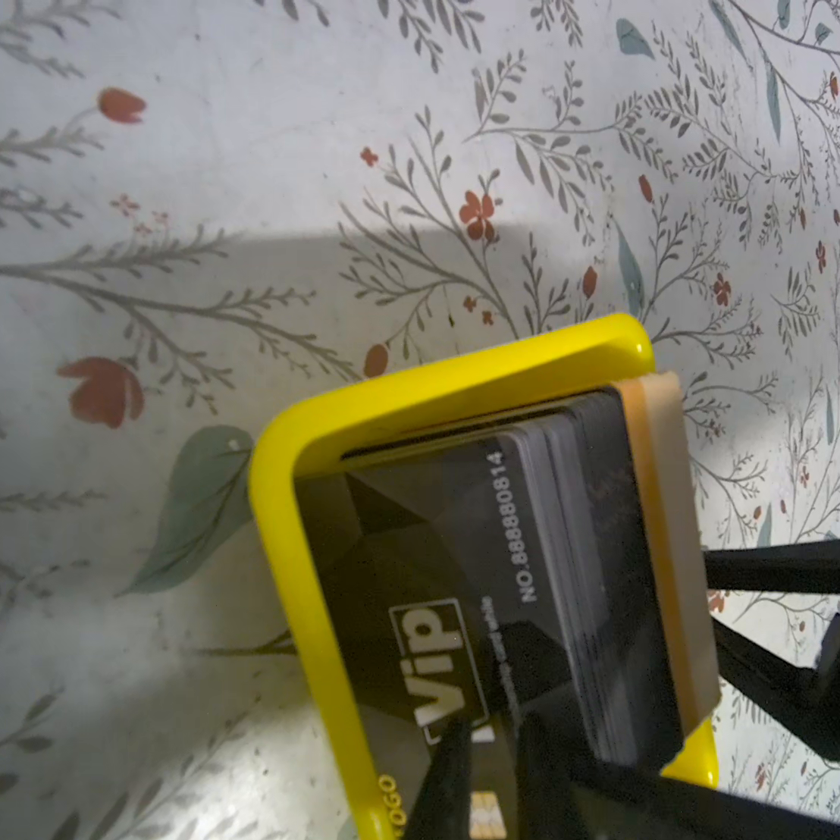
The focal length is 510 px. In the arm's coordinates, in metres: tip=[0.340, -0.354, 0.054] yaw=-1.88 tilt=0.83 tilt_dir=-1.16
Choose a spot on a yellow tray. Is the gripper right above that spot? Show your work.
Yellow tray: pixel (600, 352)
Going straight down, the gripper lands at: (386, 686)
Offset right in the image ≈ 0.029 m
Offset up in the image ≈ 0.073 m
Image right, in the arm's axes = (cos(yaw), sin(yaw)) = (cos(-1.88), sin(-1.88)) = (-0.304, -0.953)
Image up, in the arm's axes = (-sin(yaw), cos(yaw)) = (0.953, -0.304)
Move = offset right * image right + offset up * image up = 0.029 * (-0.304, -0.953) + 0.073 * (0.953, -0.304) = (0.061, -0.050) m
Target = tip + move = (0.340, -0.354) + (0.061, -0.050) = (0.401, -0.404) m
Distance to move = sqrt(0.061^2 + (-0.050)^2) = 0.079 m
Lined up (within 0.02 m)? 0.079 >= 0.02, so no
